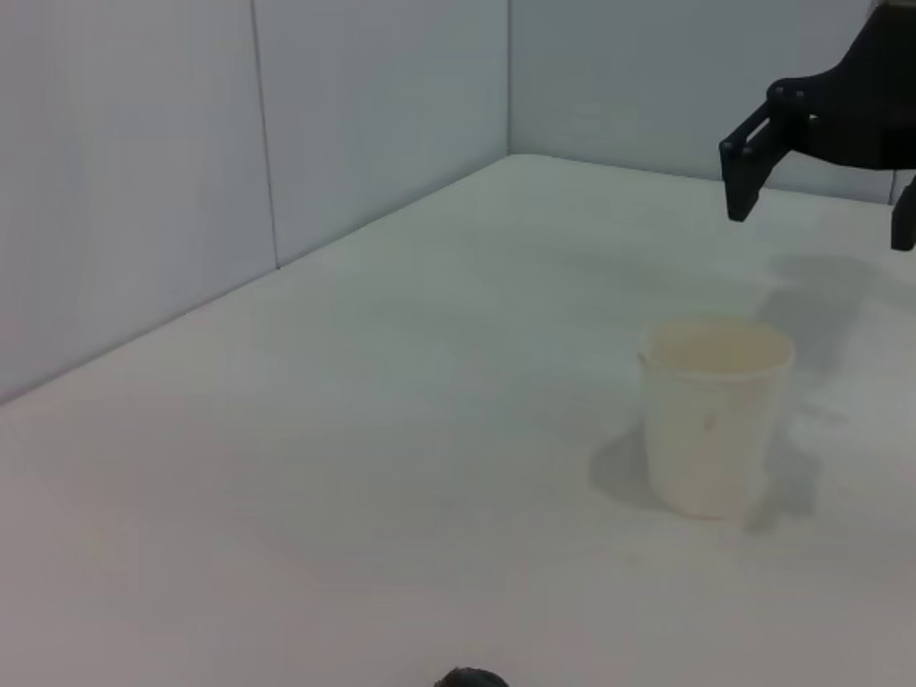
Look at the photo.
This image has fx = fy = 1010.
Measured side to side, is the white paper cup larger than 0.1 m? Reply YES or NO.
NO

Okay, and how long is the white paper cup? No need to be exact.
0.10 m

